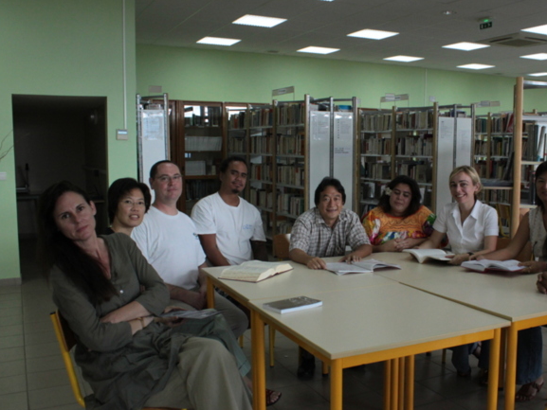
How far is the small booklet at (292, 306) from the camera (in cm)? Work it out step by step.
Edge pixels: (268, 309), (319, 299)
Physical size ≈ 21.8 cm
Size in the image = √((319 - 268)² + (309 - 299)²) = 52 px
Focal length ≈ 550 px
Depth = focal length · physical size / size in the image = 550 · 21.8 / 52 = 230.6 cm
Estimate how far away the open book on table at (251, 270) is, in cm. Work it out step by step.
Edge pixels: (223, 269), (292, 269)
Physical size ≈ 37.3 cm
Size in the image = 292 - 223 = 69 px
Depth = focal length · physical size / size in the image = 550 · 37.3 / 69 = 297.3 cm
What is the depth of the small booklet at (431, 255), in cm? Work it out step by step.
Edge pixels: (409, 254), (452, 254)
Physical size ≈ 26.5 cm
Size in the image = 452 - 409 = 43 px
Depth = focal length · physical size / size in the image = 550 · 26.5 / 43 = 339.0 cm
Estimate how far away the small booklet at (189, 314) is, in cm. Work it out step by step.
Edge pixels: (161, 315), (218, 313)
Physical size ≈ 26.8 cm
Size in the image = √((218 - 161)² + (315 - 313)²) = 57 px
Depth = focal length · physical size / size in the image = 550 · 26.8 / 57 = 258.6 cm
